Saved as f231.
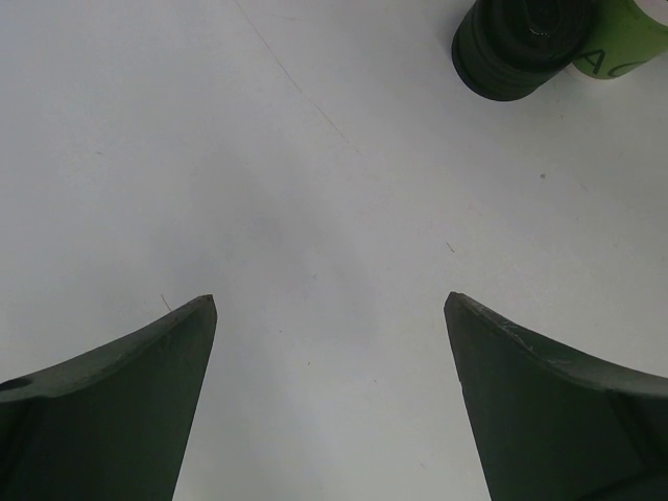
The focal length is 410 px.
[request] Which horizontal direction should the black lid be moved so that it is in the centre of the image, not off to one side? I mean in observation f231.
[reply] left
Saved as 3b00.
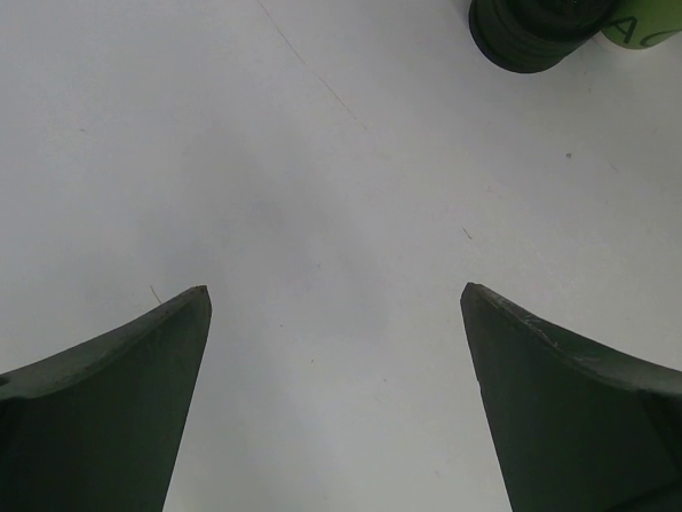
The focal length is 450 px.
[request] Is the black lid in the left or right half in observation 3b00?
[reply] right
